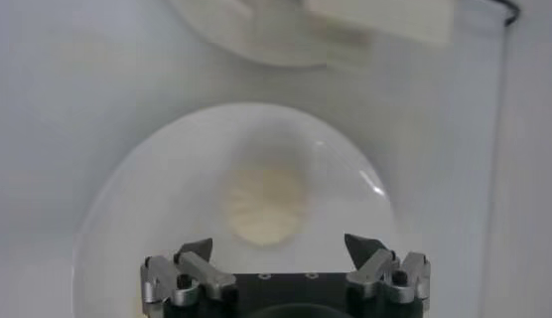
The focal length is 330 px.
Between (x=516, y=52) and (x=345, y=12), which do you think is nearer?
(x=345, y=12)

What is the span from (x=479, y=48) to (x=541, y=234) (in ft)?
0.894

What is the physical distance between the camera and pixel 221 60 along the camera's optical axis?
1.101 ft

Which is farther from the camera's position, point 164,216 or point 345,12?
point 164,216

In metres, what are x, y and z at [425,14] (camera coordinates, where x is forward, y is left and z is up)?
(0.172, -0.077, 0.074)

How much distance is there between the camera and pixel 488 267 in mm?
442

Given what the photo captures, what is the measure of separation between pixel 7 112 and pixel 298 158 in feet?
0.872

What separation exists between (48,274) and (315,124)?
0.285 m

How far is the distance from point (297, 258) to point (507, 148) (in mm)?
339

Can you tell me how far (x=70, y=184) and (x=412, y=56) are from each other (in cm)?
40.9

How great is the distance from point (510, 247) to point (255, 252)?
360 millimetres

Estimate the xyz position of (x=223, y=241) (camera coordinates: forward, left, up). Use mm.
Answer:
(324, 53, -83)

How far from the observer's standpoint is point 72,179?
0.284 metres

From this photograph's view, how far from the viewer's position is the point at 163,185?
0.302 metres

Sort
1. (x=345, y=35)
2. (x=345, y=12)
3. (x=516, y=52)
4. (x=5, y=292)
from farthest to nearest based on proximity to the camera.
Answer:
(x=516, y=52), (x=5, y=292), (x=345, y=35), (x=345, y=12)

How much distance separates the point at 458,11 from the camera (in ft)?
1.470

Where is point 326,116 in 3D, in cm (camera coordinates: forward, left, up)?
(37.4, -5.6, 4.7)

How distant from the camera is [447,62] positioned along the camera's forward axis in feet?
1.438

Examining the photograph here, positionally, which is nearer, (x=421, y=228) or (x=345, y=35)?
(x=345, y=35)

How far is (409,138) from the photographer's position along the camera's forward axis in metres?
0.413

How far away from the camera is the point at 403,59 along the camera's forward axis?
0.414 m

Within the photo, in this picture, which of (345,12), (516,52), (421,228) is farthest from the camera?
(516,52)

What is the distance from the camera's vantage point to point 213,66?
1.091 feet
